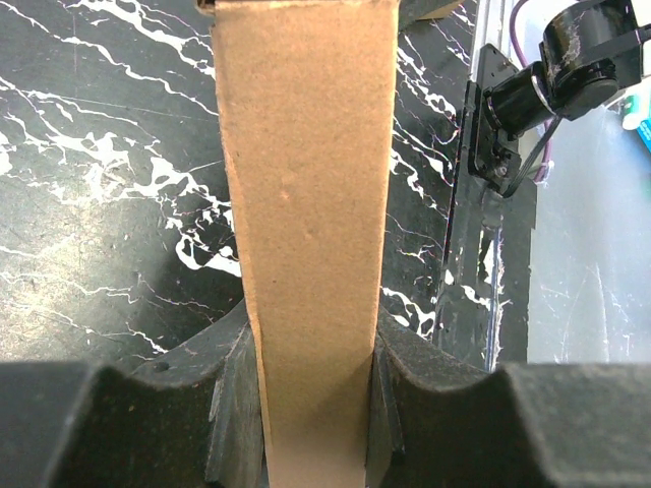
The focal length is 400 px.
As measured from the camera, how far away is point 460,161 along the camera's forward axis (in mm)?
414

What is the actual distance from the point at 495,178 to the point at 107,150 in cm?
37.2

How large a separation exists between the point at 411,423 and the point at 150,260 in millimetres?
204

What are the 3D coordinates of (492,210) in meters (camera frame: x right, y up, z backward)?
(0.185, 0.038, -0.422)

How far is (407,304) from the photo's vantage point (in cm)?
32.6

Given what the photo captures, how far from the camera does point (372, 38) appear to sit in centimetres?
6.5

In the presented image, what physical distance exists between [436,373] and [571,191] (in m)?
0.563

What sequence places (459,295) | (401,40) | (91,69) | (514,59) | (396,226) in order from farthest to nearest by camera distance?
(514,59), (401,40), (459,295), (396,226), (91,69)

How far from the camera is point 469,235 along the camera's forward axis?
0.392m

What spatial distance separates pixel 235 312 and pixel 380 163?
0.207ft

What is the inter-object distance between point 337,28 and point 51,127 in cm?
22.1

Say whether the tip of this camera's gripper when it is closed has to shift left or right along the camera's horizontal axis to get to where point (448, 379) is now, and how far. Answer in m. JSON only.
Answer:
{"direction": "right", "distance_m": 0.024}

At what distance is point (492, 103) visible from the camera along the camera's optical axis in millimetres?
442

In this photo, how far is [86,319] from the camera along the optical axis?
0.680 ft

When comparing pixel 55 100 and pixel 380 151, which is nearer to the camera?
pixel 380 151

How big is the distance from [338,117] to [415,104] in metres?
0.358

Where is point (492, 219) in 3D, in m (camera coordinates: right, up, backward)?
(0.184, 0.029, -0.418)

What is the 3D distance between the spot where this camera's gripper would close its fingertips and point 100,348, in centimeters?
13.1

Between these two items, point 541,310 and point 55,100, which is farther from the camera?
point 541,310

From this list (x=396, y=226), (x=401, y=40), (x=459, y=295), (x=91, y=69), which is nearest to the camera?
(x=91, y=69)

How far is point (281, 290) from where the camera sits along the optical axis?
0.300ft

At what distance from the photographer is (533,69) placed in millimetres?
406

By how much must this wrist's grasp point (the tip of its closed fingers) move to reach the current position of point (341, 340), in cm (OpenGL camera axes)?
(0.7, -0.4, 5.2)

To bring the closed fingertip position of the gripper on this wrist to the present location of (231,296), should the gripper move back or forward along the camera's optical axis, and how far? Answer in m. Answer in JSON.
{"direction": "forward", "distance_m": 0.102}

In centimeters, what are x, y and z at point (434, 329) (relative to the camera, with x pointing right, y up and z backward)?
(9.9, -7.1, -33.7)

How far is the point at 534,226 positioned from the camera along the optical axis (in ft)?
1.504
